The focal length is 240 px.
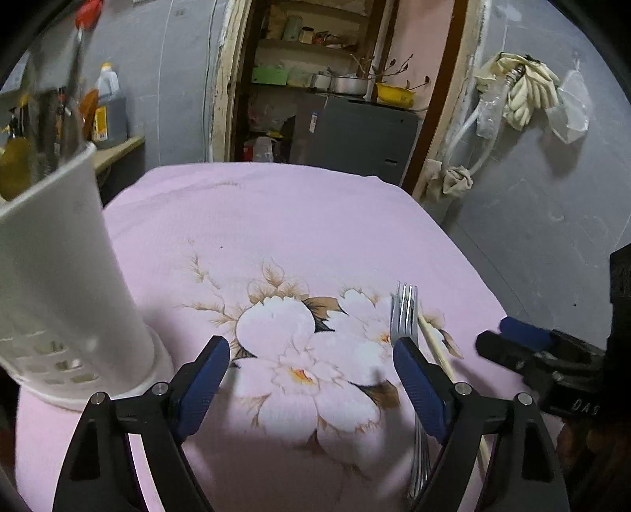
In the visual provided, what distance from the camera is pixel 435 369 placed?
0.080 meters

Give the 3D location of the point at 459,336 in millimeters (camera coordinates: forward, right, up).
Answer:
(186, 134, -56)

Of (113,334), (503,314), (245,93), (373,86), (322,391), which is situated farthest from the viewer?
(245,93)

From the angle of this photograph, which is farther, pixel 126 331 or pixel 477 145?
pixel 477 145

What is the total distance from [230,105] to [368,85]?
2.998 ft

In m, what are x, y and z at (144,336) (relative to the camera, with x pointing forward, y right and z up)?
(0.097, -0.083, -0.031)

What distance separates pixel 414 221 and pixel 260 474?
0.345m

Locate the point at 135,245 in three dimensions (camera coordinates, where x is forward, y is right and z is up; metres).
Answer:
(0.181, -0.163, 0.027)

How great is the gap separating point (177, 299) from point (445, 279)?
0.262m

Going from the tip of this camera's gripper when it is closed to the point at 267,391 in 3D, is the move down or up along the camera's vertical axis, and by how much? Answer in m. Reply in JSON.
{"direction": "down", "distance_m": 0.032}

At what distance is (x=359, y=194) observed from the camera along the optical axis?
34.5 cm

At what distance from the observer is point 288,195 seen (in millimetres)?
290

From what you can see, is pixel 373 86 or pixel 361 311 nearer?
pixel 361 311

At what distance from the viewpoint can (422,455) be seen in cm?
10.3

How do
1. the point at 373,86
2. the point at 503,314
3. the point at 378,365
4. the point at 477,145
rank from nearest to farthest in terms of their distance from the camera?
the point at 378,365 < the point at 503,314 < the point at 477,145 < the point at 373,86

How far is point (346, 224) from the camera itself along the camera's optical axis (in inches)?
10.75

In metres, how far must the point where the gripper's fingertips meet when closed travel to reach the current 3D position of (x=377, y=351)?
0.058

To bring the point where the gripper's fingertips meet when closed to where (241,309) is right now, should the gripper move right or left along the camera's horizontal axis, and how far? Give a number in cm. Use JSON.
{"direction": "left", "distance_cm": 4.9}

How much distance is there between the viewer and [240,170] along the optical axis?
31.4cm

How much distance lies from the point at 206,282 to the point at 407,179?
0.918m

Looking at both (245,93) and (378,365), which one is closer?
(378,365)

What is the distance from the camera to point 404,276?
0.231 meters

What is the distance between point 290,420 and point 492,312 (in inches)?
9.60

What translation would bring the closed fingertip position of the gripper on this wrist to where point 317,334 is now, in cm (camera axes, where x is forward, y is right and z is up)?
(2.8, 0.4, -0.5)

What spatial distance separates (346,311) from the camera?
0.182 m

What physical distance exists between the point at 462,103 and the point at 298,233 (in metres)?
0.795

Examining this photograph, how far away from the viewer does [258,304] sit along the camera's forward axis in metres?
0.168
